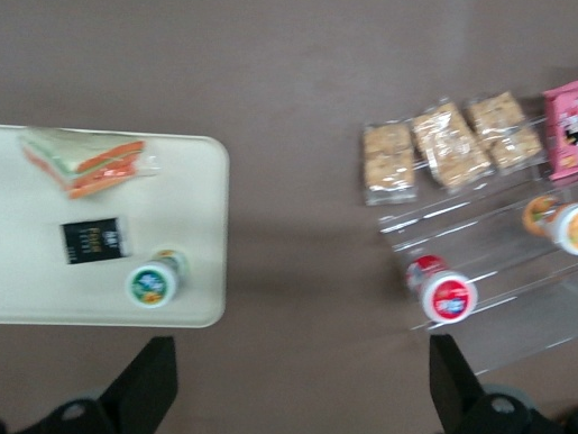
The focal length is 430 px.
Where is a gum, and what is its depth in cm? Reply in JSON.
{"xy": [152, 283], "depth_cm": 51.3}
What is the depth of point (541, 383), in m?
0.671
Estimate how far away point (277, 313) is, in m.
0.620
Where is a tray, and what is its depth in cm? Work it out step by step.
Pixel: (194, 190)
Opposite edges: (95, 325), (99, 132)
Size in pixels = √((99 - 95)² + (325 - 132)²) = 193 px
True size ≈ 26.8 cm
Depth = focal length · true size / size in pixels = 430 · 26.8 / 193 = 59.7 cm
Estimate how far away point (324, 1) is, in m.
0.574
